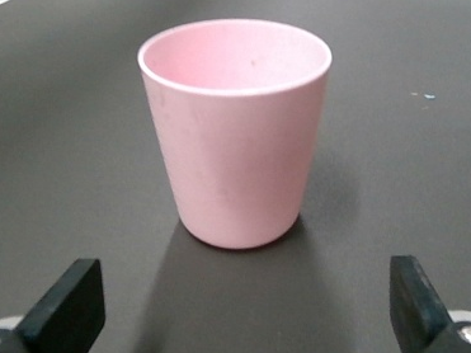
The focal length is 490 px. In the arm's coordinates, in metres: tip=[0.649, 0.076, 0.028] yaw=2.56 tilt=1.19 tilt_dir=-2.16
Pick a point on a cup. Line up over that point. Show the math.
Cup: at (236, 128)
Going straight down, the gripper lands at: (252, 339)
Offset right in the image ~ -0.005 m
Offset up in the image ~ 0.031 m
Image right, in the arm's axes = (cos(yaw), sin(yaw)) = (cos(2.56), sin(2.56)) = (-0.836, 0.549)
Image up, in the arm's axes = (-sin(yaw), cos(yaw)) = (-0.549, -0.836)
Move = offset right * image right + offset up * image up = -0.005 * (-0.836, 0.549) + 0.031 * (-0.549, -0.836) = (-0.013, -0.029) m
Goal = tip + move = (0.649, 0.076) + (-0.013, -0.029) = (0.636, 0.047) m
Length of the move = sqrt((-0.013)**2 + (-0.029)**2) = 0.032 m
Lined up before moving (within 0.02 m)? 0.032 >= 0.02, so no
